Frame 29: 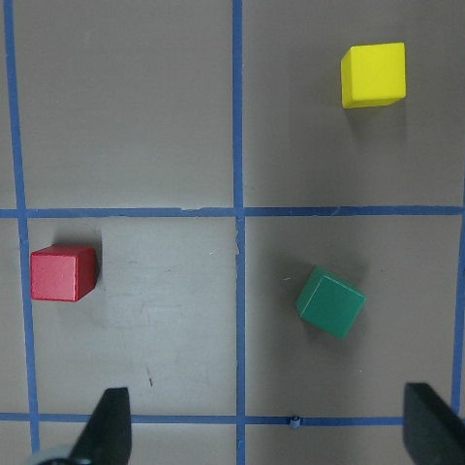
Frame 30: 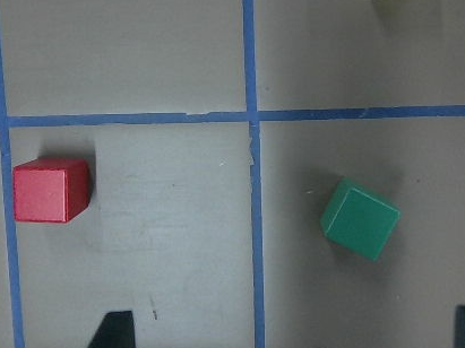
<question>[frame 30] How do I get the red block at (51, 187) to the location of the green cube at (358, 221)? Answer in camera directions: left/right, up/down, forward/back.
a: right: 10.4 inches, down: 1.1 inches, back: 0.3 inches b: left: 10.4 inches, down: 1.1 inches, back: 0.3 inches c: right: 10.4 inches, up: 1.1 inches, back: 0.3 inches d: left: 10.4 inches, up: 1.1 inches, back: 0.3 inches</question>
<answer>a</answer>
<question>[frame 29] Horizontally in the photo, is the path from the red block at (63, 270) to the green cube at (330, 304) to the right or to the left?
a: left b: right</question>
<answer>b</answer>
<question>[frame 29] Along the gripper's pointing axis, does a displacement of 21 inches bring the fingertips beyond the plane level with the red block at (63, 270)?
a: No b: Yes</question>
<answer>b</answer>
